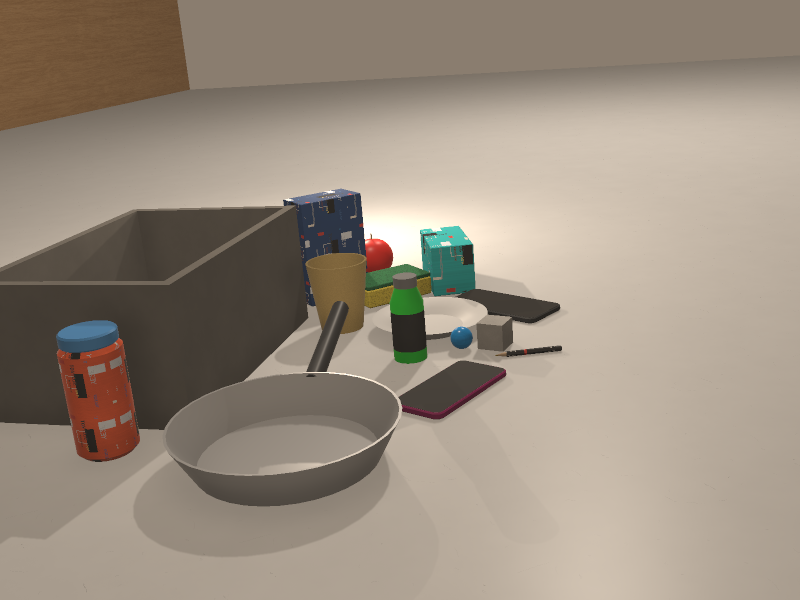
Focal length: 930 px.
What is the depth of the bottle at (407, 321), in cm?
119.9
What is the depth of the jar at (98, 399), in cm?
97.0
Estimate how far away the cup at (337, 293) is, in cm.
127.6
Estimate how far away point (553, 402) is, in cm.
102.7
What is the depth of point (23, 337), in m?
1.045
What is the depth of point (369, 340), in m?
1.263
